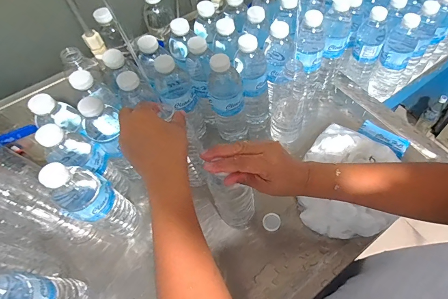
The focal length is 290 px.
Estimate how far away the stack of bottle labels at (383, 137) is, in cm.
60.6
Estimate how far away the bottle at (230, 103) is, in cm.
53.5
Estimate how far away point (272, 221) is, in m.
0.521
